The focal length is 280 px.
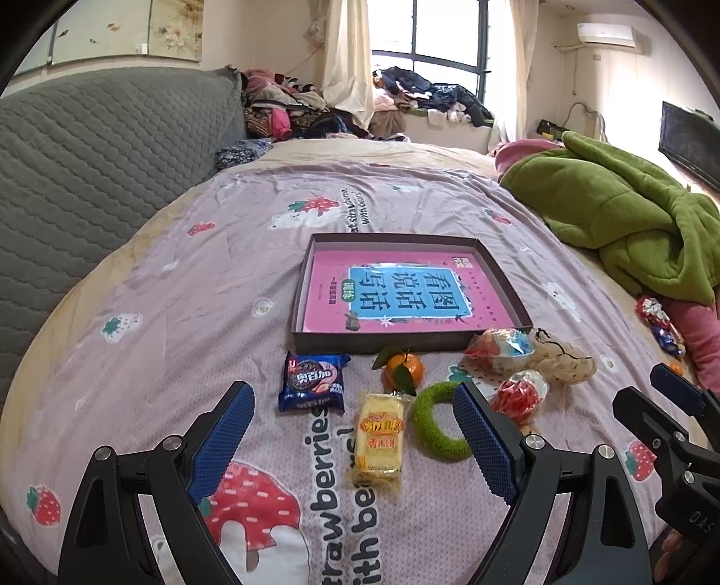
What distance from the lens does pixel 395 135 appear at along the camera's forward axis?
2080 millimetres

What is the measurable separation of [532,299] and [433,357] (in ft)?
0.74

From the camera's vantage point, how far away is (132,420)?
0.688ft

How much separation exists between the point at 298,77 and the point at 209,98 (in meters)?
1.42

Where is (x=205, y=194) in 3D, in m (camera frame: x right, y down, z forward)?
(-0.437, -0.334, 0.679)

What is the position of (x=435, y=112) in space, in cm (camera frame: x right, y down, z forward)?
(78.8, -194.3, 216.5)

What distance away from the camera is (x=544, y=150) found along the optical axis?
2.056ft

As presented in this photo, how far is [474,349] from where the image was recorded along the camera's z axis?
0.28 m

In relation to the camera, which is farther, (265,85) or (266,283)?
(265,85)

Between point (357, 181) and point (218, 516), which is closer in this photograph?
point (218, 516)

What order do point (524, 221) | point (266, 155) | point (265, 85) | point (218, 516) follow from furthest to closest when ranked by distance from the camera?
1. point (265, 85)
2. point (266, 155)
3. point (524, 221)
4. point (218, 516)

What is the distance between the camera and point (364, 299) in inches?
14.89

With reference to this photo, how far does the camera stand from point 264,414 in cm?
24.7

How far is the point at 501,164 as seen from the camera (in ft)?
2.56

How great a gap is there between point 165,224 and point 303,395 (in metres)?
0.61

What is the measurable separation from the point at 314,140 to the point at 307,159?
0.55 m

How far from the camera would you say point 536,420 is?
0.766 feet

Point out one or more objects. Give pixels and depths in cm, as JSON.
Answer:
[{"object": "strawberry-print sheet", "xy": [215, 287], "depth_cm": 38.3}, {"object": "pink book", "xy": [396, 293], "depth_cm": 38.8}]
